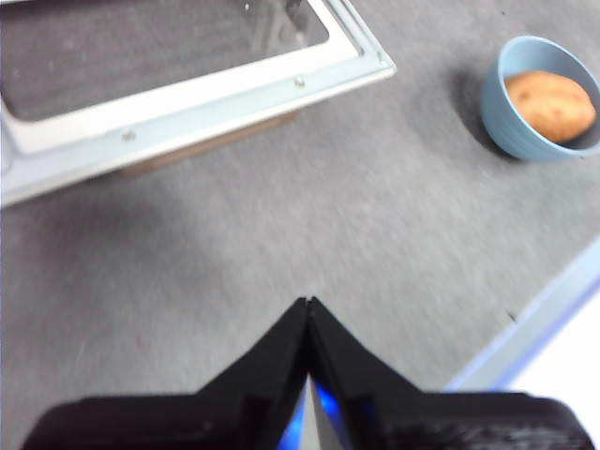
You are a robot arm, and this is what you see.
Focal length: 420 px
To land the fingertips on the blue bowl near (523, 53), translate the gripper 7.9 inches right, 3.2 inches up and 12.9 inches forward.
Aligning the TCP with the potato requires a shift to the right.
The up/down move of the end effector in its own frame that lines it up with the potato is 1.5 inches up.
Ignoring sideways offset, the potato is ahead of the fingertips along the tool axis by 10.7 inches.
